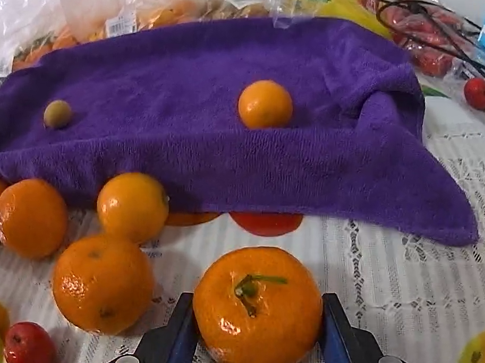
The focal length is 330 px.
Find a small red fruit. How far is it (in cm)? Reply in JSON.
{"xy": [29, 348], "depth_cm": 10.1}
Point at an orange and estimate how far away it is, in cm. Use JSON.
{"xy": [256, 300], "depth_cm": 9.4}
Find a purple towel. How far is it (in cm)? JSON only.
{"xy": [153, 98], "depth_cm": 24.0}
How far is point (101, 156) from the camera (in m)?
0.15
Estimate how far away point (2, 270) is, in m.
0.15
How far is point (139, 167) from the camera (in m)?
0.15
